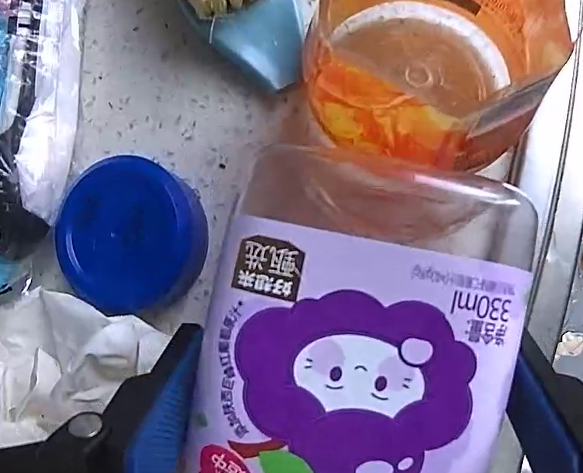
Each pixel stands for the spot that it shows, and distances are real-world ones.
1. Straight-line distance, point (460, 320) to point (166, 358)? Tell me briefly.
58 millimetres or so.
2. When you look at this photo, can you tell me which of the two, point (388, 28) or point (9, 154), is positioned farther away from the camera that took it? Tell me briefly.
Point (9, 154) is the more distant one.
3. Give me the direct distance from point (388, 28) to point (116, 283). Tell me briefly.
~94 millimetres
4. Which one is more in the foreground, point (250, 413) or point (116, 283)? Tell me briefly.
Pretty sure it's point (250, 413).
